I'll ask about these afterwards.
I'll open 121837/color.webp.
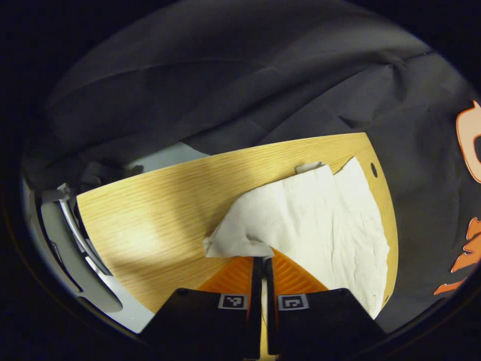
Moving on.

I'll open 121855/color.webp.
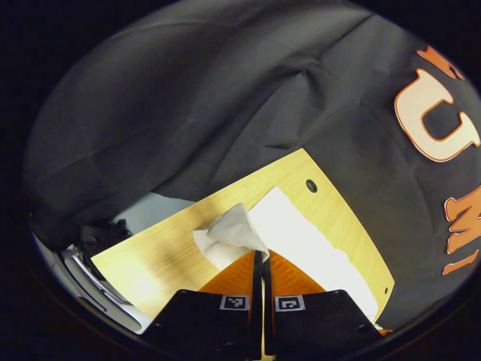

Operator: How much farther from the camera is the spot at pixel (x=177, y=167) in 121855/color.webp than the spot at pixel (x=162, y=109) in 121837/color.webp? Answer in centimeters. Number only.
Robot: 25.9
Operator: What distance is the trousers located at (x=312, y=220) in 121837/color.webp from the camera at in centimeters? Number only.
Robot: 17.0
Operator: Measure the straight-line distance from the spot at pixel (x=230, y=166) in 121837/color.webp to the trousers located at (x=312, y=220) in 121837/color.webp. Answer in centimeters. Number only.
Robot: 12.0
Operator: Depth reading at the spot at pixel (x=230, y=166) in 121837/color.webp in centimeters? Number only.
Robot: 14.0
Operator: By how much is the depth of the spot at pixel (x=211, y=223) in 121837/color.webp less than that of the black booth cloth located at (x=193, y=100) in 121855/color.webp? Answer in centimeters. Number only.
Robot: 27.1
